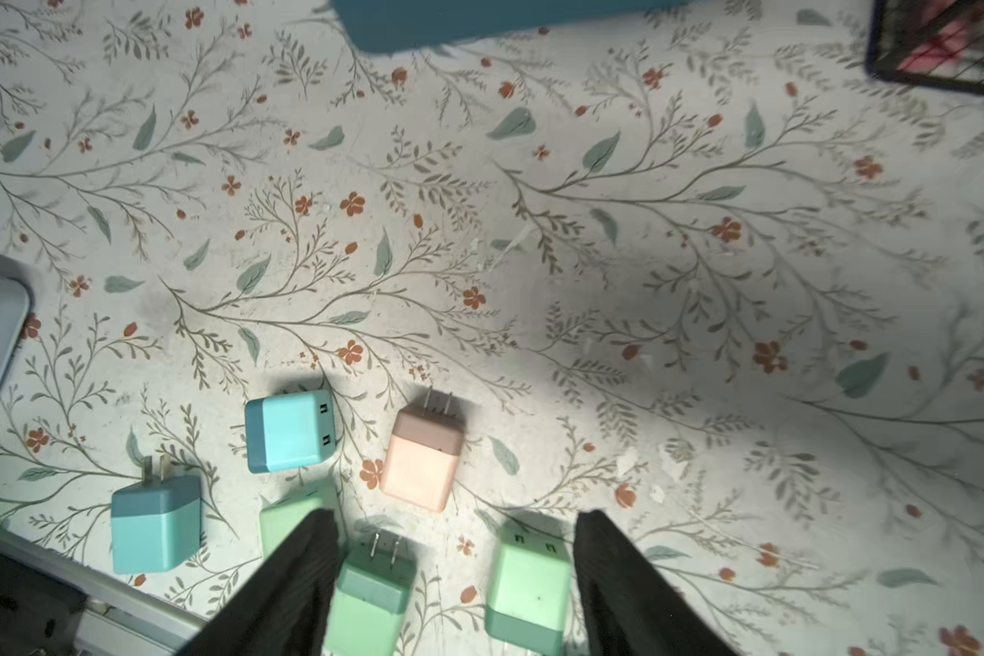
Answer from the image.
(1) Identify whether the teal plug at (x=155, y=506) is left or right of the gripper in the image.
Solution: Left, no doubt.
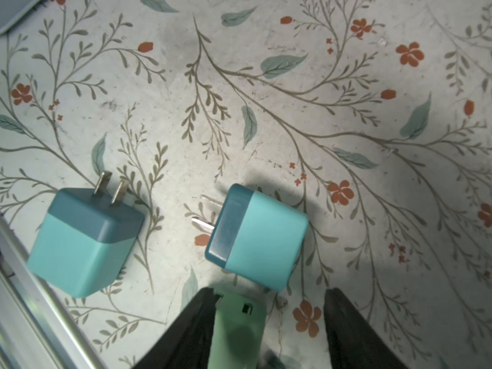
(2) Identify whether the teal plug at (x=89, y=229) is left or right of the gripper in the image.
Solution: Left, no doubt.
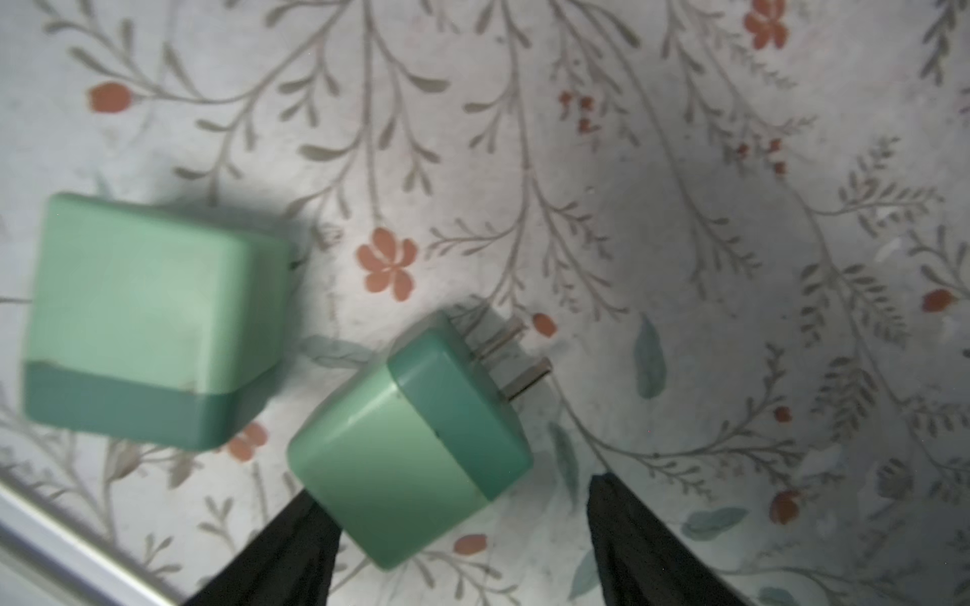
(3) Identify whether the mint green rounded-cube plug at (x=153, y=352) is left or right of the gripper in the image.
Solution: Left, no doubt.
